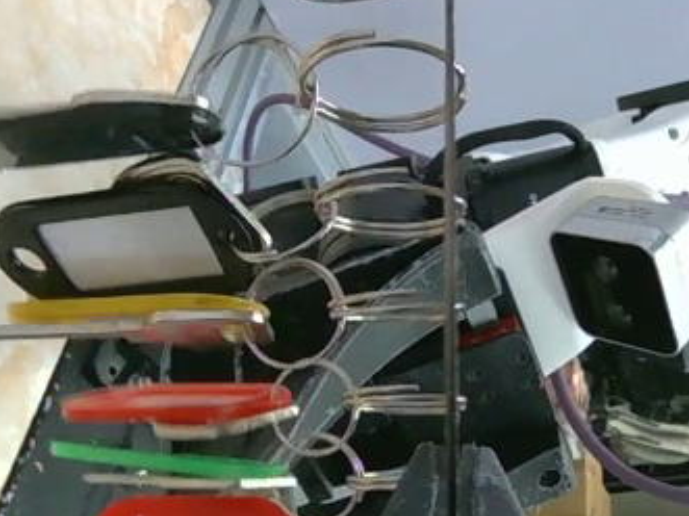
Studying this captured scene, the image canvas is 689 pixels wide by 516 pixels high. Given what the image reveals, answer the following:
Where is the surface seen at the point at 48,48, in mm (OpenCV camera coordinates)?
(-166, -118, 546)

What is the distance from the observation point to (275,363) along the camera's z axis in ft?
0.854

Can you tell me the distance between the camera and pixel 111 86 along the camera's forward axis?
0.595 metres

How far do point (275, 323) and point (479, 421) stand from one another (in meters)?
0.076

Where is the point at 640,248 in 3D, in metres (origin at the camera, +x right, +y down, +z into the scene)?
(0.087, -0.003, 0.257)

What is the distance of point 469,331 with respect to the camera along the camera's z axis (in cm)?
28.5

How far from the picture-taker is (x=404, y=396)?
275mm

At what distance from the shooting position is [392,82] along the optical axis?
843mm

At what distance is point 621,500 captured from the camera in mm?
4070

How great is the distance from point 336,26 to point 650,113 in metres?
0.357

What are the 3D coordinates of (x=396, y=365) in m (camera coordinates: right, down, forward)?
(0.017, 0.034, 0.281)

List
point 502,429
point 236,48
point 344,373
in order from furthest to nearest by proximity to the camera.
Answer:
point 236,48 → point 502,429 → point 344,373

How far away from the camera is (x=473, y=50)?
797mm

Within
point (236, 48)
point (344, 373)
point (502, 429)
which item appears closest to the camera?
point (344, 373)

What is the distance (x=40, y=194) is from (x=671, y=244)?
0.371m

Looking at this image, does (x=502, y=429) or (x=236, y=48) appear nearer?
(x=502, y=429)

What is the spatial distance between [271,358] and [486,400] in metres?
0.072

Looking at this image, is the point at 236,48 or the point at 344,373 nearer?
the point at 344,373

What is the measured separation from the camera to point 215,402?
24.6cm

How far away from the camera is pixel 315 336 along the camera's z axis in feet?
0.879

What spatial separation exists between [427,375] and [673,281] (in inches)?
3.16
